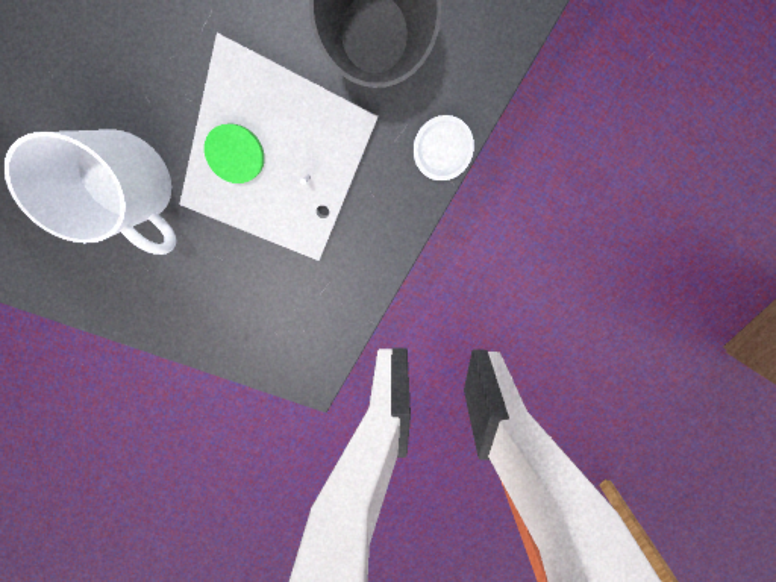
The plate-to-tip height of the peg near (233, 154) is 1 cm.
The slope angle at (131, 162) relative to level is 90°.
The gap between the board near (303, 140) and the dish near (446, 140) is 4 cm.
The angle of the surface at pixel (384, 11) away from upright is 90°.
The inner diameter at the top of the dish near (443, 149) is 5 cm.
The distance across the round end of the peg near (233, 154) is 5 cm.
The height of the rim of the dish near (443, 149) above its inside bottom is 1 cm.
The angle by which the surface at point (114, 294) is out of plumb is 90°.
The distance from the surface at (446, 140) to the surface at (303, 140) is 14 cm.
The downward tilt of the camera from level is 64°.
